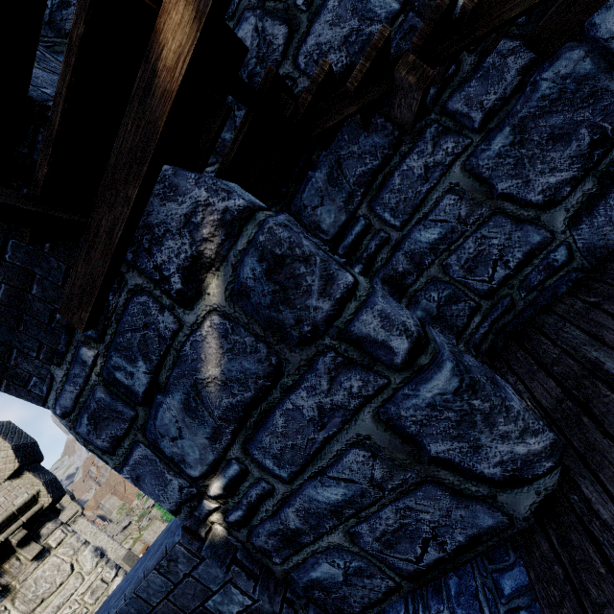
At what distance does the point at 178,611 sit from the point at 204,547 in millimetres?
819

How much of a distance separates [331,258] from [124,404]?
1772 millimetres

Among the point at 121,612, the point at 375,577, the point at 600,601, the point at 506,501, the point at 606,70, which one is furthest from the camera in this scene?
the point at 121,612

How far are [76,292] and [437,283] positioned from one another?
284cm

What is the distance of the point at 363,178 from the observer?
9.31ft

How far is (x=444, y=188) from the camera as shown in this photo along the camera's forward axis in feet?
8.88

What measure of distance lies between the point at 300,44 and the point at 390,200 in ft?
5.00

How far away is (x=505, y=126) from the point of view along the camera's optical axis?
2.47 meters

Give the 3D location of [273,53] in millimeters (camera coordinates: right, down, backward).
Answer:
(-291, -2233, -2701)

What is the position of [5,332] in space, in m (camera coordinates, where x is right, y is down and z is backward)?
(-2.07, 0.17, -2.11)

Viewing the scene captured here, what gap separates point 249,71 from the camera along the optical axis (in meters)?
2.79

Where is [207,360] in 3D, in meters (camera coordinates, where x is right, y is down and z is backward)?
(-0.61, 0.33, -1.88)

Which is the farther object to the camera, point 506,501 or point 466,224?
point 466,224

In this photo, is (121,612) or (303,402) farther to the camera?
(121,612)

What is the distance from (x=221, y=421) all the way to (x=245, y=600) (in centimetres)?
139

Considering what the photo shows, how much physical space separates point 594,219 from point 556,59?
49.1 inches

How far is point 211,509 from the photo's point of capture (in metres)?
2.29

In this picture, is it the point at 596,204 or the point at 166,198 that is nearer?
the point at 166,198

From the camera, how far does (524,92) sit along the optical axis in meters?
2.38

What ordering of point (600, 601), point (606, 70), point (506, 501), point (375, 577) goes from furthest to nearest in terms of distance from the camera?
point (606, 70), point (375, 577), point (506, 501), point (600, 601)

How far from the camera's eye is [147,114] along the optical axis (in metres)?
1.34

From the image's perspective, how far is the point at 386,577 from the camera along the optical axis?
2074mm

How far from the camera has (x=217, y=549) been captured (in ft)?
7.41
